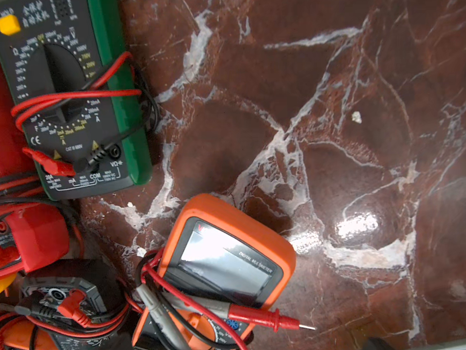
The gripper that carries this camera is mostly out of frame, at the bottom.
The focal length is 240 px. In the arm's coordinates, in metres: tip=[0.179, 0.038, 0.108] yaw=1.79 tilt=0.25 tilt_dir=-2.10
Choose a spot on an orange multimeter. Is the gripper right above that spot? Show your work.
Orange multimeter: at (227, 259)
Going straight down, the gripper lands at: (263, 264)
Error right in the image: about -0.023 m
Error up in the image: about 0.001 m
Image right, in the arm's axes = (cos(yaw), sin(yaw)) = (cos(1.79), sin(1.79)) = (-0.217, 0.976)
Image up, in the arm's axes = (-sin(yaw), cos(yaw)) = (-0.976, -0.217)
Move = error right * image right + error up * image up = -0.023 * (-0.217, 0.976) + 0.001 * (-0.976, -0.217) = (0.004, -0.023) m
Target = tip + move = (0.179, 0.038) + (0.004, -0.023) = (0.183, 0.015) m
Length of the move = sqrt(0.004^2 + (-0.023)^2) = 0.023 m
Lined up (within 0.02 m)? 0.023 >= 0.02, so no
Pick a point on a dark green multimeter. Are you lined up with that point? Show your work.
Dark green multimeter: at (56, 31)
Going straight down, the gripper lands at: (263, 264)
Error right in the image: about -0.131 m
Error up in the image: about 0.129 m
Image right, in the arm's axes = (cos(yaw), sin(yaw)) = (cos(1.79), sin(1.79)) = (-0.217, 0.976)
Image up, in the arm's axes = (-sin(yaw), cos(yaw)) = (-0.976, -0.217)
Move = error right * image right + error up * image up = -0.131 * (-0.217, 0.976) + 0.129 * (-0.976, -0.217) = (-0.097, -0.156) m
Target = tip + move = (0.179, 0.038) + (-0.097, -0.156) = (0.082, -0.118) m
Length of the move = sqrt((-0.097)^2 + (-0.156)^2) = 0.184 m
Lined up (within 0.02 m)? 0.184 >= 0.02, so no
